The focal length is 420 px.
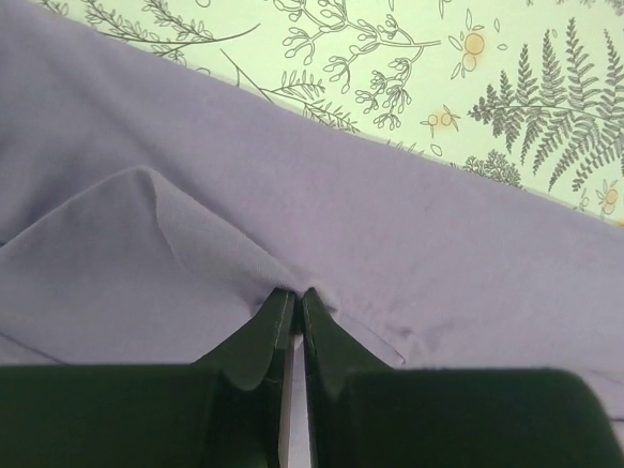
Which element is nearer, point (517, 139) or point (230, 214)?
point (230, 214)

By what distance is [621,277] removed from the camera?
0.30m

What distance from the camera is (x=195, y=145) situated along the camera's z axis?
190 millimetres

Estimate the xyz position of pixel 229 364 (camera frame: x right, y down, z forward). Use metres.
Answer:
(-0.015, 0.024, 0.076)

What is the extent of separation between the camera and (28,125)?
0.17 meters

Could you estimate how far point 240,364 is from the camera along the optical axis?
0.08 meters

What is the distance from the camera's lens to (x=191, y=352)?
0.21 m

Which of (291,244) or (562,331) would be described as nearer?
(291,244)

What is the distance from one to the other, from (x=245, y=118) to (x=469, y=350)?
199mm

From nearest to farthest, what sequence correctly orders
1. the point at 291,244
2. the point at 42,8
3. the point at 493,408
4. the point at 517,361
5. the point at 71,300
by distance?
the point at 493,408
the point at 42,8
the point at 71,300
the point at 291,244
the point at 517,361

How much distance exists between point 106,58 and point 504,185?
22.3 cm

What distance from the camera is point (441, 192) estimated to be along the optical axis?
24.4cm

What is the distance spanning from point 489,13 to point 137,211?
214 millimetres

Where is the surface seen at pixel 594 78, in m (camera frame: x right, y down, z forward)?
(0.179, -0.098, 0.270)

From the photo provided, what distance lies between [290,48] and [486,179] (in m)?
0.14

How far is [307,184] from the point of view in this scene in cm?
21.6

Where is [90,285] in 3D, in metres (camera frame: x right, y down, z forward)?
(-0.100, 0.023, 0.185)

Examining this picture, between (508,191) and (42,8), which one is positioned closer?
(42,8)

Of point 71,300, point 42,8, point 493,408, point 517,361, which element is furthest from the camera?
point 517,361

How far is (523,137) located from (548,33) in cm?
6.0

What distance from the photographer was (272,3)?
195 mm

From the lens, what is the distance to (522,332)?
28.3 cm

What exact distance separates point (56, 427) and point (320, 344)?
0.06 meters
